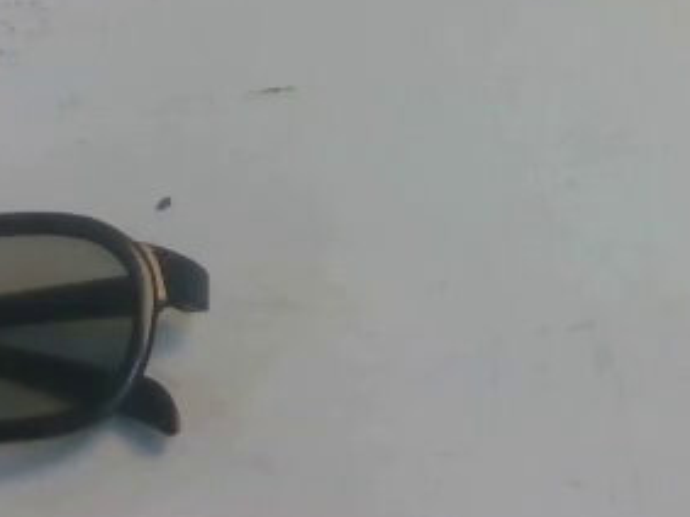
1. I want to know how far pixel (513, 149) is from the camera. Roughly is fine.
The camera is 368 mm from pixel (513, 149).
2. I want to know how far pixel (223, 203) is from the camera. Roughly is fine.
The camera is 362 mm from pixel (223, 203).
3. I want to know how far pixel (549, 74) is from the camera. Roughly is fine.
The camera is 387 mm from pixel (549, 74).
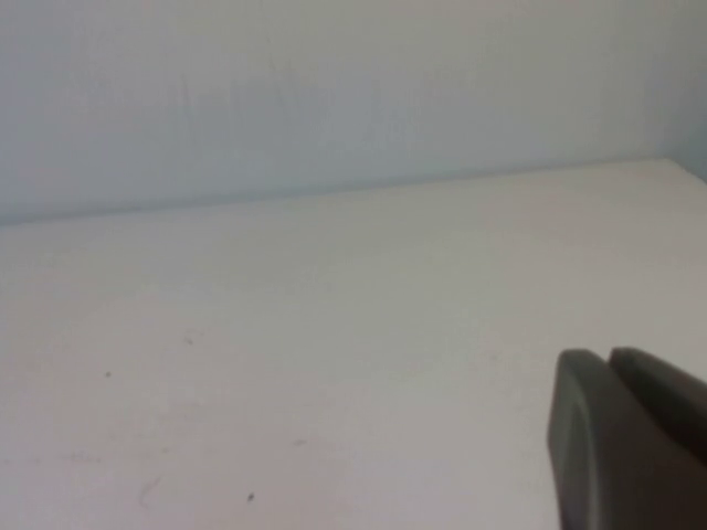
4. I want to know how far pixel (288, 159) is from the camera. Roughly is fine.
The camera is 738 mm from pixel (288, 159).
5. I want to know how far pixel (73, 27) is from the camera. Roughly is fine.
The camera is 632 mm from pixel (73, 27).
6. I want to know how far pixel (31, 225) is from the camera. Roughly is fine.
The camera is 763 mm from pixel (31, 225).
